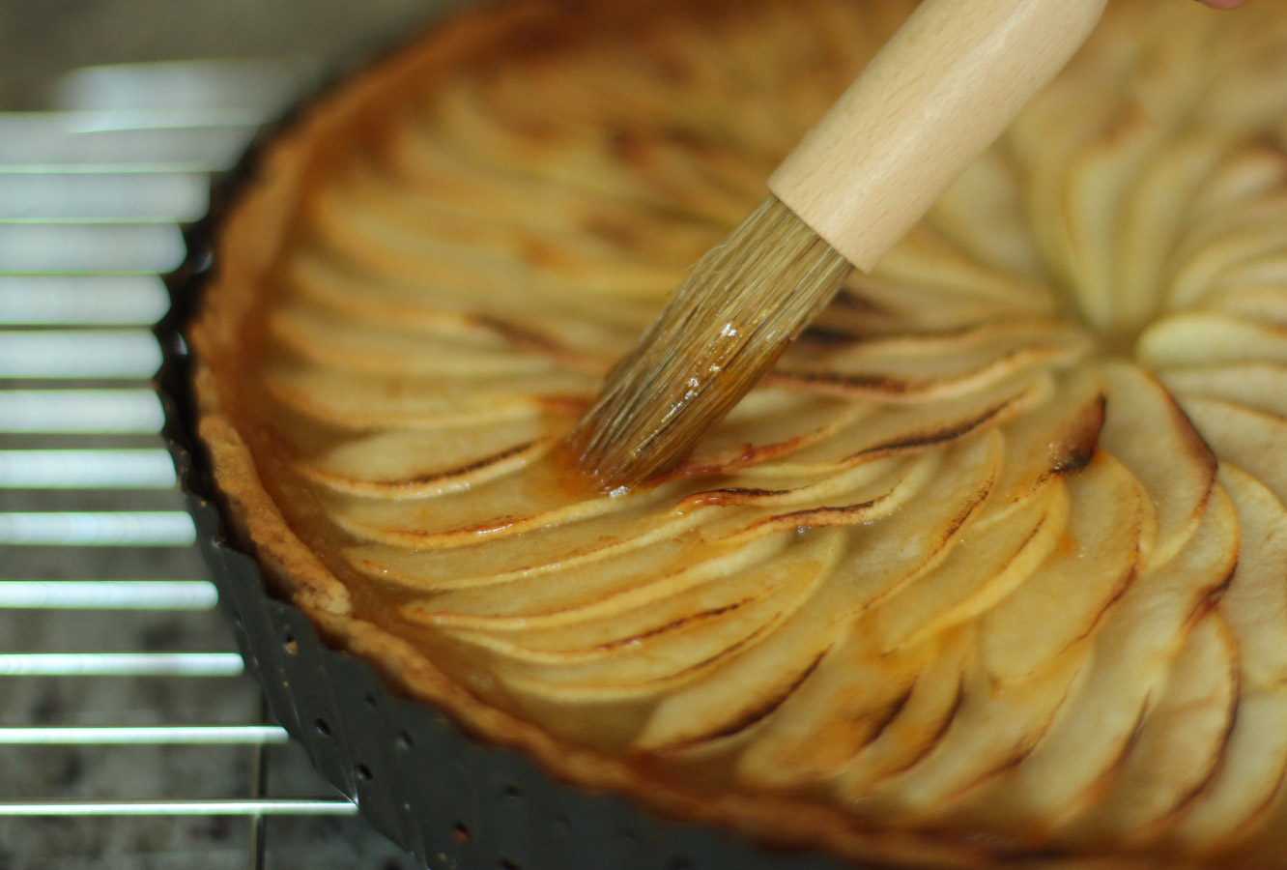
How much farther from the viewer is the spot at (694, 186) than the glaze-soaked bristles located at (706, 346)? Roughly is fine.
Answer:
~6 centimeters.
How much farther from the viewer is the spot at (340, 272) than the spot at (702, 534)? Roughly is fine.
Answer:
~4 centimeters.
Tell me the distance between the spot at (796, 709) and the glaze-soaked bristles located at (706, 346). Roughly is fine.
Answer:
~4 centimeters.
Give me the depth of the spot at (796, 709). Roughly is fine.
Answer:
~21 centimeters.
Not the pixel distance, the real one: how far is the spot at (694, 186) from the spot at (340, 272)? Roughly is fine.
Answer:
~5 centimeters.
